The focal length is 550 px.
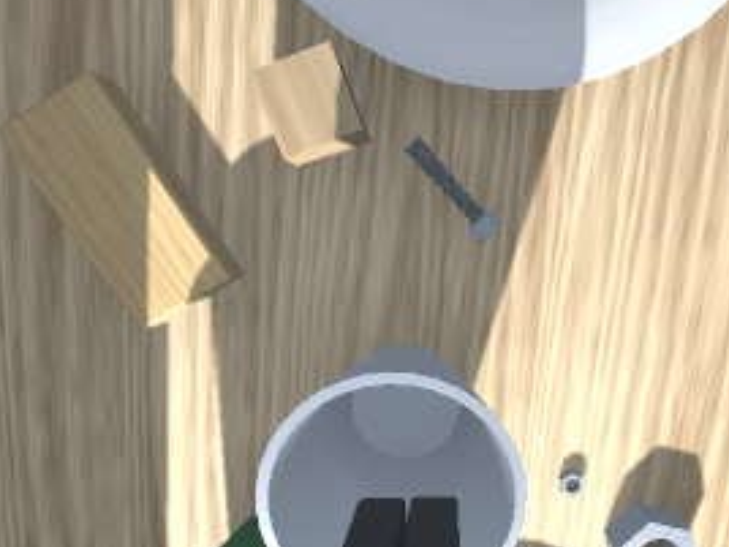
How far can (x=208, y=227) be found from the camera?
0.713 ft

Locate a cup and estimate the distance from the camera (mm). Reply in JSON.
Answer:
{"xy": [390, 461], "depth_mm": 213}

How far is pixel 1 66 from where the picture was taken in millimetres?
229

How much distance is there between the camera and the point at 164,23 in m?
0.22

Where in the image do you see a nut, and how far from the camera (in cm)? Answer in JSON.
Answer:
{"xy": [572, 491], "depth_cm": 21.0}

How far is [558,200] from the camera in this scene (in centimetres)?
20.7

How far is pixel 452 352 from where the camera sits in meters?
0.22

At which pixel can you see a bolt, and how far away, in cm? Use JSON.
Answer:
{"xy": [455, 191], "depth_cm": 20.3}

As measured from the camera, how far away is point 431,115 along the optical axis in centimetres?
21.1

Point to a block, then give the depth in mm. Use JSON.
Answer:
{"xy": [121, 200], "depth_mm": 208}

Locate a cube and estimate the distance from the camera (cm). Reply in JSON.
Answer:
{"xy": [311, 107], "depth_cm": 18.9}
